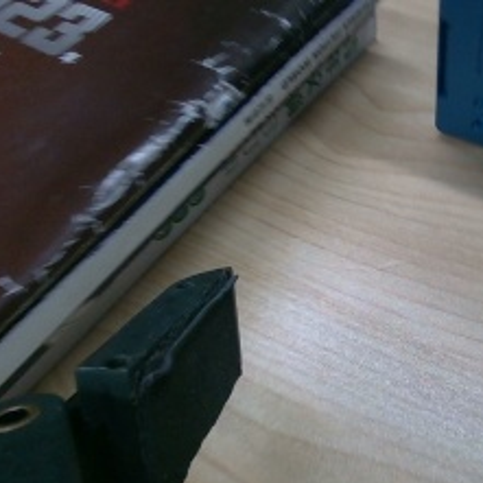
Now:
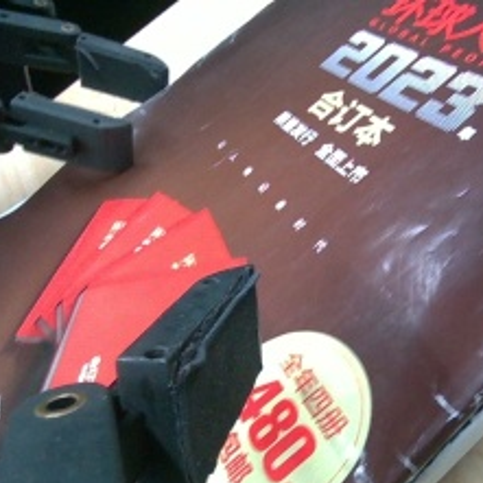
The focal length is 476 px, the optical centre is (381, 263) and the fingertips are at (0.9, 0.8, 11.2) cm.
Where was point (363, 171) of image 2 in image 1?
out of view
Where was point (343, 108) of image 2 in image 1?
out of view
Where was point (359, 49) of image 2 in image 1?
out of view
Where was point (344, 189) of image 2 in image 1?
out of view
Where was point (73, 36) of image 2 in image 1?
out of view
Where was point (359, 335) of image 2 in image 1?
out of view
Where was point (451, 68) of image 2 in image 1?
[64, 0]
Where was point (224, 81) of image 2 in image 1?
out of view
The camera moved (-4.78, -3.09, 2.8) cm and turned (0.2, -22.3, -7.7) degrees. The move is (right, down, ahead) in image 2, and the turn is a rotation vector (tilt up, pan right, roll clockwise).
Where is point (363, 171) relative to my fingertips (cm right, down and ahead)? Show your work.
Same point in image 1: out of view, so can't triangulate
Depth ≈ 14.1 cm
Right of the camera = (x - centre x) * depth / focal length = (363 - 381) * 14.1 / 476 = -0.5 cm
Down from the camera = (y - centre y) * depth / focal length = (171 - 263) * 14.1 / 476 = -2.7 cm
Offset = (right, down, depth) - fingertips = (-0.5, -2.7, 14.1) - (0.9, 0.8, 11.2) = (-1.4, -3.5, 2.9) cm
Between the fingers? no
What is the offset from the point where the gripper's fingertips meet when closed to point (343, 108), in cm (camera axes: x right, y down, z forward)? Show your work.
Same point in image 1: out of view, so can't triangulate
Depth ≈ 16.2 cm
Right of the camera = (x - centre x) * depth / focal length = (343 - 381) * 16.2 / 476 = -1.3 cm
Down from the camera = (y - centre y) * depth / focal length = (108 - 263) * 16.2 / 476 = -5.3 cm
Offset = (right, down, depth) - fingertips = (-1.3, -5.3, 16.2) - (0.9, 0.8, 11.2) = (-2.2, -6.1, 5.0) cm
Between the fingers? no
